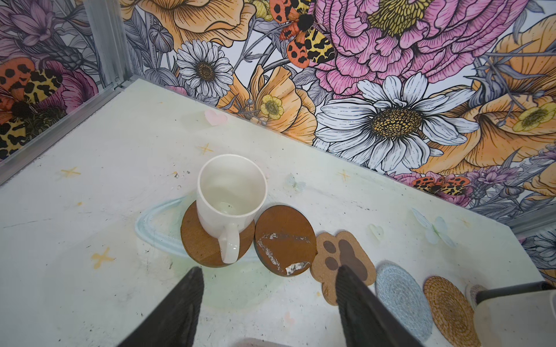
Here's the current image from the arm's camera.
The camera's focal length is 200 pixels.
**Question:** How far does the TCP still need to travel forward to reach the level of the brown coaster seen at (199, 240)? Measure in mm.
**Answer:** 144 mm.

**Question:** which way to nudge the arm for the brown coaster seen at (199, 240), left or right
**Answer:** Left.

